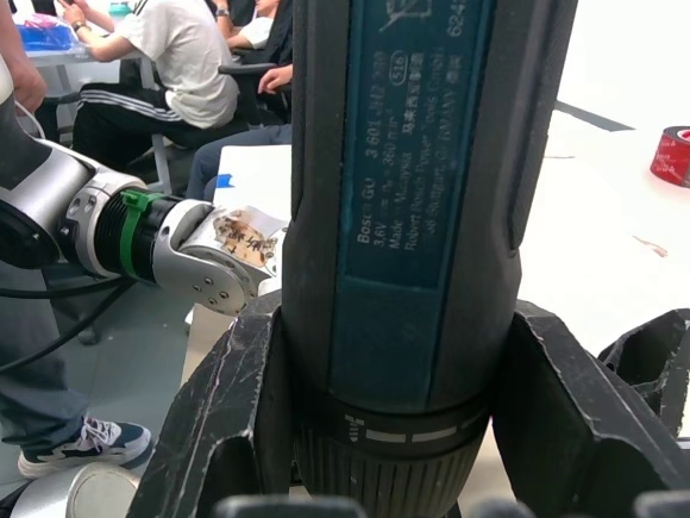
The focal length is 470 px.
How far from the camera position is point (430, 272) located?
0.061 m

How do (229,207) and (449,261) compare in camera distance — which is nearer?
(449,261)

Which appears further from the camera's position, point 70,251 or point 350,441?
point 70,251

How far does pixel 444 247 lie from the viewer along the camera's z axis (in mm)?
59

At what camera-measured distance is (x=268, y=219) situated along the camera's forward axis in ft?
0.924

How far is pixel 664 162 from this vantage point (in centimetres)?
55.2

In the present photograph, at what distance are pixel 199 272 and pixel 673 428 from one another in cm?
22.8

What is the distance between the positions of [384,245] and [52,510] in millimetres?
343

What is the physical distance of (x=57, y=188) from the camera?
27.4 centimetres

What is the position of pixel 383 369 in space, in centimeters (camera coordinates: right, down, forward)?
(0.6, 1.6, 6.7)

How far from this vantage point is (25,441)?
92.8 centimetres

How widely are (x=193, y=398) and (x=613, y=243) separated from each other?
0.453 meters

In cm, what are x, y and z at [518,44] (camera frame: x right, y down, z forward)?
(2.0, -2.5, 5.3)

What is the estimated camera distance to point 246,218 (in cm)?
27.7

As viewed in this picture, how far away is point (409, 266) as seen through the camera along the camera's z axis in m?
0.061

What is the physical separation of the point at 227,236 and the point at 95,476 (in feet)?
0.661

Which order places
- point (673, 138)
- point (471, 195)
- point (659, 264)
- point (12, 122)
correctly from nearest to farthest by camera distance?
point (471, 195) < point (12, 122) < point (659, 264) < point (673, 138)

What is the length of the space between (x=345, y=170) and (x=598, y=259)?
40.5cm

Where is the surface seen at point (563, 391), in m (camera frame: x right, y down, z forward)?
(0.028, 0.017, 0.060)

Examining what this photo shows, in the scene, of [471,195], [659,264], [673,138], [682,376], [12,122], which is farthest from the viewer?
[673,138]

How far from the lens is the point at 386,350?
0.066m

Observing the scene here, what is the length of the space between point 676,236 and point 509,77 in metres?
0.489

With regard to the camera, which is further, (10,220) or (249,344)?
(10,220)
